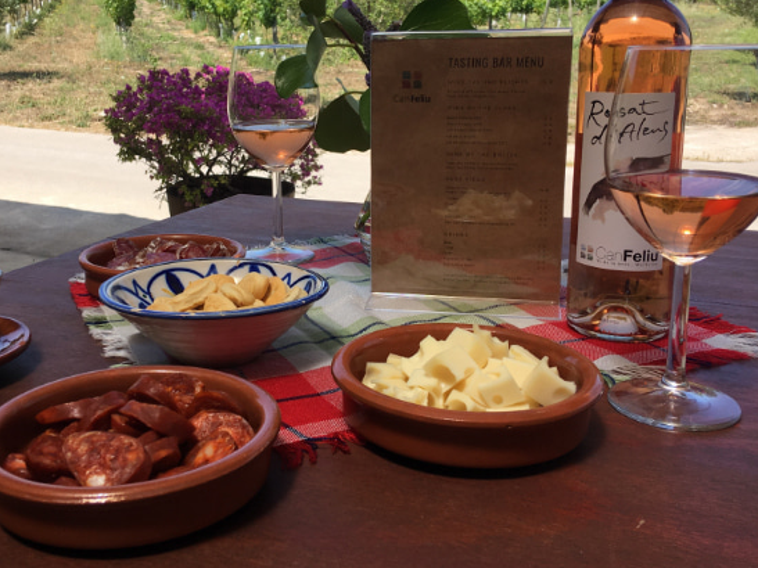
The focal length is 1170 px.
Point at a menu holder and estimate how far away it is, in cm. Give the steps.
Location: (467, 168)
Edges: (462, 312), (476, 32)
Apparent span = sqrt((476 - 462)^2 + (312 - 32)^2) = 280 px
Physical span ≈ 19.4 cm
Depth = focal length * physical span / apparent span = 1170 * 19.4 / 280 = 81.1 cm
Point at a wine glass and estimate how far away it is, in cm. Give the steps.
Location: (690, 189)
Edges: (671, 427), (704, 47)
Apparent span = sqrt((704 - 671)^2 + (427 - 47)^2) = 381 px
Physical span ≈ 21.3 cm
Depth = focal length * physical span / apparent span = 1170 * 21.3 / 381 = 65.4 cm
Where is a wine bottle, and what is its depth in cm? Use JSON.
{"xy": [596, 220], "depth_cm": 75.4}
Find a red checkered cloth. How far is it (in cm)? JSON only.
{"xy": [352, 319], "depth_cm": 83.4}
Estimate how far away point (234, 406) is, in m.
0.615
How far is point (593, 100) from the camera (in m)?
0.750
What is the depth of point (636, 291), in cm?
79.0
